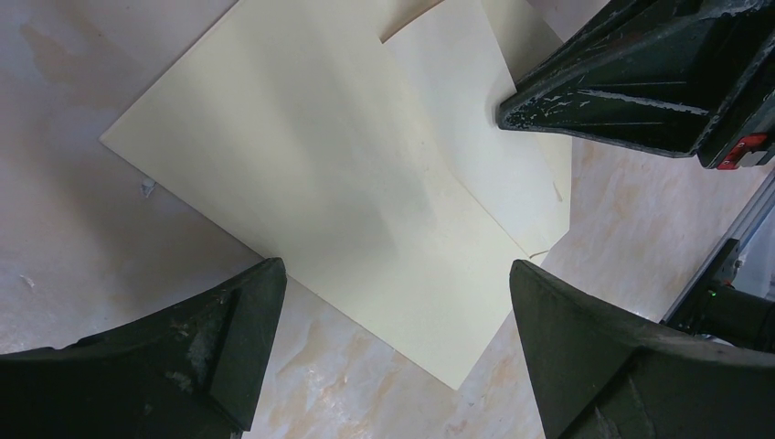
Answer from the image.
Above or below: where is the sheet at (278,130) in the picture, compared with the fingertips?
In the picture, the sheet at (278,130) is above the fingertips.
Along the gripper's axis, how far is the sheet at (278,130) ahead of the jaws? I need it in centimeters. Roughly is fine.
Roughly 3 centimeters.
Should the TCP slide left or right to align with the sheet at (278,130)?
I'd say left.
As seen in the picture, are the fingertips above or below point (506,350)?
In the picture, the fingertips are above point (506,350).
